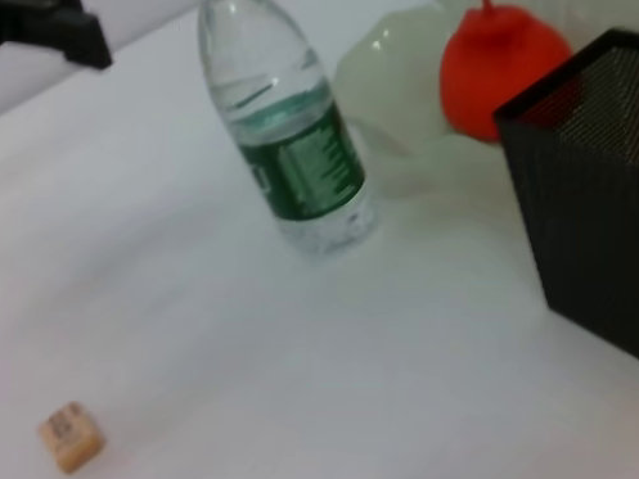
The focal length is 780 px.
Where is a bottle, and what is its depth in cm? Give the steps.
Location: (265, 76)
Edges: (223, 120), (321, 71)
Apparent size = √((321 − 223)² + (120 − 71)²) = 110 px
True size ≈ 5.6 cm
Distance from the camera = focal length × true size ÷ apparent size = 780 × 5.6 ÷ 110 = 39.7 cm
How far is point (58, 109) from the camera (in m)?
0.766
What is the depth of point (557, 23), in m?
0.528
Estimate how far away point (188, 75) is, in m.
0.738
